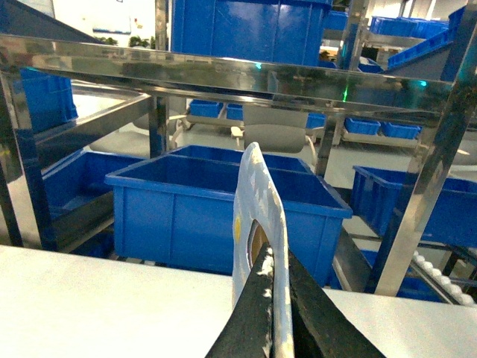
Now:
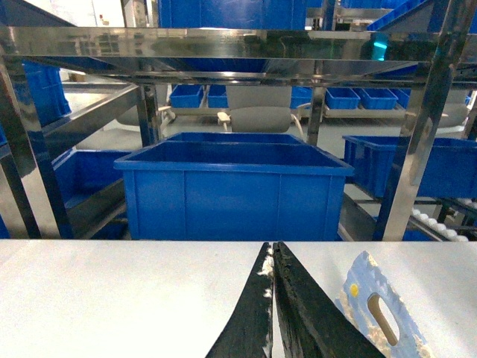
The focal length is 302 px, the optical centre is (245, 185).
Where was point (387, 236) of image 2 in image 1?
[381, 288]
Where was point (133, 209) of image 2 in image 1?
[119, 225]
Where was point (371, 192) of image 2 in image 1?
[376, 228]
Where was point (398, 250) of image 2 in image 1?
[389, 308]
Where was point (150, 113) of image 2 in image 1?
[159, 123]
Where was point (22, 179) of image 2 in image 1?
[9, 185]
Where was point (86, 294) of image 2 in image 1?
[49, 317]
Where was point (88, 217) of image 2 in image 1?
[78, 225]
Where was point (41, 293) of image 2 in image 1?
[3, 309]
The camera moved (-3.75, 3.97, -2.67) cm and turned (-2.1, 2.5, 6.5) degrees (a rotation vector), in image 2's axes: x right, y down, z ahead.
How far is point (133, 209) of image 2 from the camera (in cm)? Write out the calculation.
Match in image 1: (119, 225)
Lens distortion: small
Without the rotation = (119, 225) rotated by (2.1, -2.5, -6.5) degrees = (109, 229)
Parallax in x = 109 - 133 = -24 px
Pixels from centre = 109 - 245 = -136 px
Depth = (focal length · move right - pixels from centre · move ahead) / parallax = (302 · (-3.75) - (-136) · (-2.67)) / (-24) = (-1132.5 - 363.12) / (-24) = -1495.62 / (-24) = 62.3 cm
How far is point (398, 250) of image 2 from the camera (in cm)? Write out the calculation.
Match in image 1: (389, 308)
Lens distortion: small
Without the rotation = (389, 308) rotated by (2.1, -2.5, -6.5) degrees = (383, 277)
Parallax in y = 277 - 250 = 27 px
Pixels from centre = 277 - 185 = 92 px
Depth = (focal length · move down - pixels from centre · move ahead) / parallax = (302 · 3.97 - 92 · (-2.67)) / 27 = (1198.94 - (-245.64)) / 27 = 1444.58 / 27 = 53.5 cm
